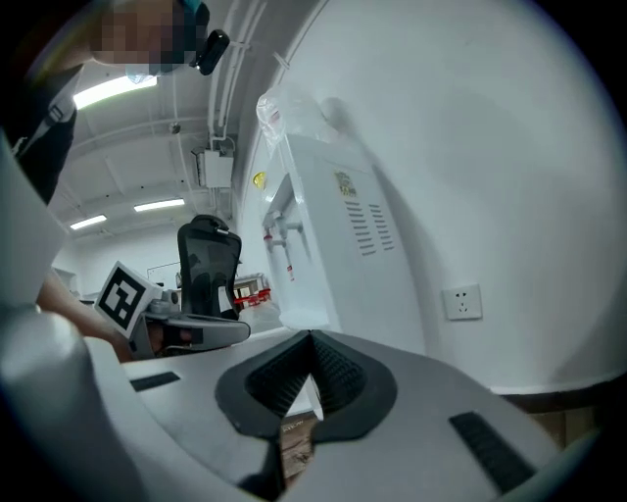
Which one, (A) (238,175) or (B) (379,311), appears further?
(A) (238,175)

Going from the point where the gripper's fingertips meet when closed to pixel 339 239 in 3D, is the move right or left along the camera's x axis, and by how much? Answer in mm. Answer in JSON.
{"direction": "right", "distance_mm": 52}

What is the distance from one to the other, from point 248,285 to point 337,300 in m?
1.76

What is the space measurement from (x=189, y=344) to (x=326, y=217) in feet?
0.85

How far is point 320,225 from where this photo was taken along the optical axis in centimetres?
23.9

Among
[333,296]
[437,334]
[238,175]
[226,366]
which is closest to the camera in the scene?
[226,366]

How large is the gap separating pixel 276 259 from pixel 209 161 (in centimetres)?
275.8

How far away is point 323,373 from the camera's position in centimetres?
8.2

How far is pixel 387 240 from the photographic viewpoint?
0.33m

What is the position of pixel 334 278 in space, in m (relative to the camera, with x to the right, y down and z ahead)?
(0.033, 0.036, 0.227)

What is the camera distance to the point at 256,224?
183.7cm

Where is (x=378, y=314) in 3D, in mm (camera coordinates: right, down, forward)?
(125, 111, 260)

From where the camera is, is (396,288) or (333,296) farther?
(396,288)

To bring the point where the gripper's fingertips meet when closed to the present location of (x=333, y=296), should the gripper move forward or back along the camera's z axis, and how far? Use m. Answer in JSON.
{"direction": "forward", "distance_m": 0.112}

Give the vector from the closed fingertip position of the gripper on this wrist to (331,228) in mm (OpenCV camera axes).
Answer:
(38, -99, 142)

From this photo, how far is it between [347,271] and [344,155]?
299 millimetres

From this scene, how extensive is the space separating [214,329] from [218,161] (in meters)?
2.97

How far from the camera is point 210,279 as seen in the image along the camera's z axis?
815 millimetres

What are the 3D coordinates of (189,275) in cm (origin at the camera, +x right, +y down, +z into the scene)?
(-68.1, 10.4, 67.4)

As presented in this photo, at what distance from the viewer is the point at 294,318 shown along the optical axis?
329mm

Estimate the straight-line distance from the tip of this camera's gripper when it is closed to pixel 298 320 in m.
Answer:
0.22

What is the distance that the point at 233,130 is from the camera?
196.4 centimetres

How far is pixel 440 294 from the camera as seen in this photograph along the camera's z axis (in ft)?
0.99

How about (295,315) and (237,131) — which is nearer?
(295,315)

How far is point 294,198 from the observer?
1.064ft

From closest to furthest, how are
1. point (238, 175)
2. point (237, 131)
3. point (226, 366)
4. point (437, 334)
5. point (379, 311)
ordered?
point (226, 366) → point (379, 311) → point (437, 334) → point (237, 131) → point (238, 175)

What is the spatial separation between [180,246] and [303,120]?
2.665 feet
